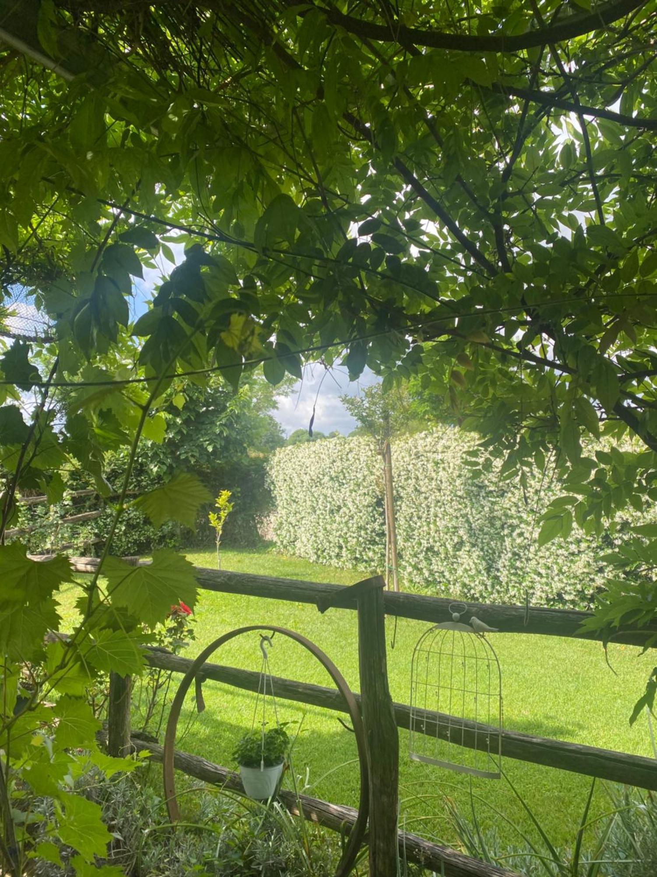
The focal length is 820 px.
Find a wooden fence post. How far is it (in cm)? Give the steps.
Pixel: (119, 704)
Opposite edges: (115, 757), (129, 557)
Apparent size = √((129 − 115)² + (757 − 557)²) = 200 px
Real size ≈ 92.4 cm
Depth = focal length × real size ÷ apparent size = 820 × 92.4 ÷ 200 = 378.8 cm
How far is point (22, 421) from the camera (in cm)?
187.4
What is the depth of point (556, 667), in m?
5.49
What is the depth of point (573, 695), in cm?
518.7
